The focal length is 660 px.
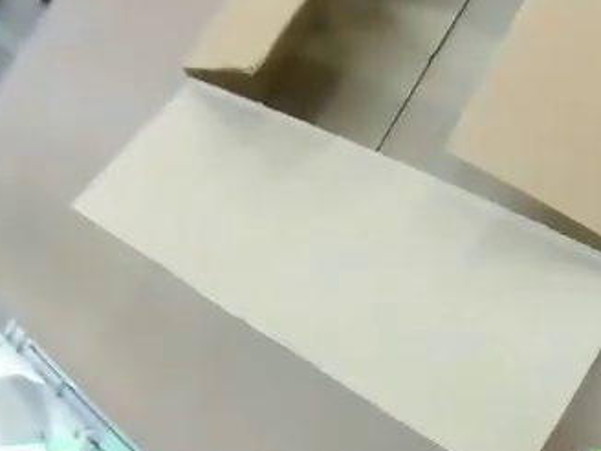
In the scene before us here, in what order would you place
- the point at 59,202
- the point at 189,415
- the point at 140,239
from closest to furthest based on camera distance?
the point at 140,239 → the point at 189,415 → the point at 59,202

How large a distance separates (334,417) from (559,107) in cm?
27.0

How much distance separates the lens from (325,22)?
1.881ft

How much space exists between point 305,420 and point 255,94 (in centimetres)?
27.1

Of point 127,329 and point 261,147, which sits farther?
point 127,329

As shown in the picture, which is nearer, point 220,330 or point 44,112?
point 220,330

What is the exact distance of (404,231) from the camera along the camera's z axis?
0.36 meters

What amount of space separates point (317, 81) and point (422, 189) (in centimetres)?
21.6

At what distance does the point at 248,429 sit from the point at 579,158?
1.048 ft

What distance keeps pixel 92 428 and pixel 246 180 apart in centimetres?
46.9

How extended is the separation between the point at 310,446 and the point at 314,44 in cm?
33.6

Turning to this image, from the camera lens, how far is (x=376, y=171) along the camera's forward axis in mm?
391

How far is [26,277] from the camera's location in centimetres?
66.1

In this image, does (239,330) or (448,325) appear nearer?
(448,325)

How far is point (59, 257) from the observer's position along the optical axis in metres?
0.65

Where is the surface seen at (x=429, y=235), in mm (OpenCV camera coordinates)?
(70, 5, 356)

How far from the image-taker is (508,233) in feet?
1.12

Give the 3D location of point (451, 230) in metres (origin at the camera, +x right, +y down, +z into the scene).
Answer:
(0.082, 0.002, 0.354)

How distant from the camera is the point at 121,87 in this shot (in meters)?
0.68

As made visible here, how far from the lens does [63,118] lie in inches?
27.87

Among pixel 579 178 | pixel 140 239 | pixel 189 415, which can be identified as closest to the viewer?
pixel 579 178

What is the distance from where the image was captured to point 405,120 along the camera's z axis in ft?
1.66

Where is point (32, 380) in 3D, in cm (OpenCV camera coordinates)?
(-34.9, 19.1, 79.4)
